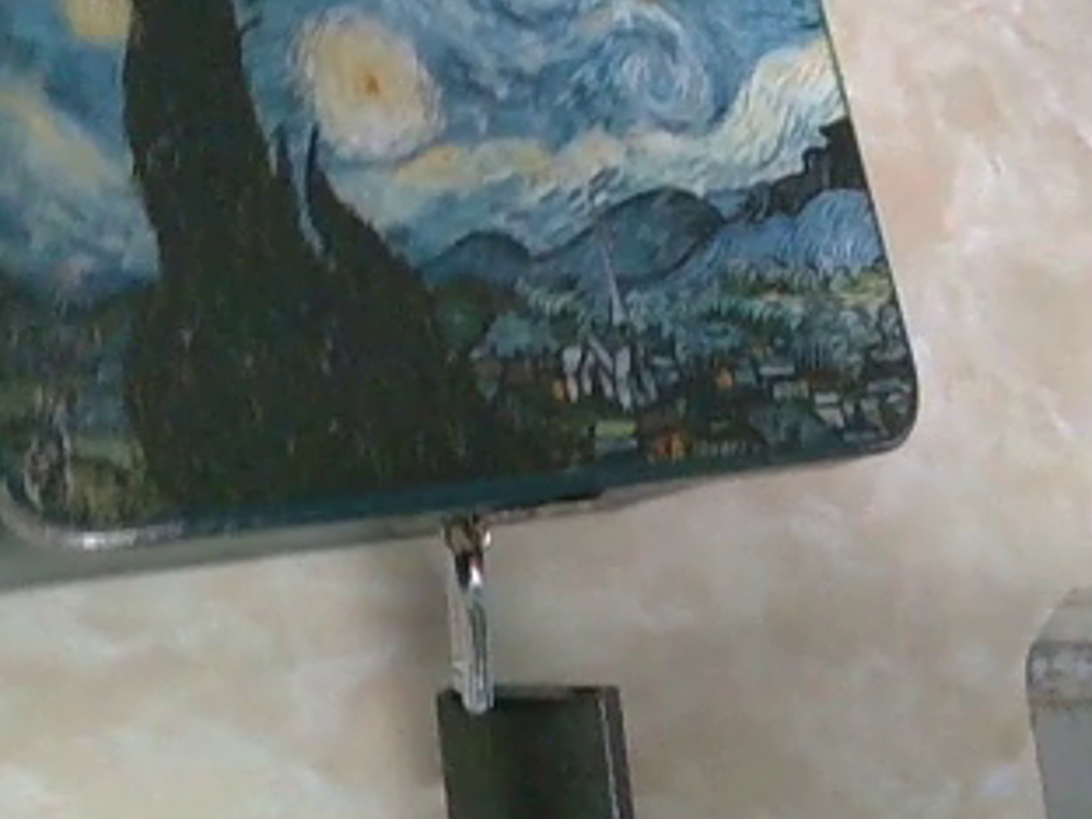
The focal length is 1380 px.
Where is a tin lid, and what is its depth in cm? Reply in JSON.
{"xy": [404, 155], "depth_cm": 19.8}
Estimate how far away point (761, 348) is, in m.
0.232
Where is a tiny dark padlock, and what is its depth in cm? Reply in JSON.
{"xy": [537, 764], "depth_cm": 22.4}
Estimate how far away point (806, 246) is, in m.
0.248
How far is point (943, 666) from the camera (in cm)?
35.2
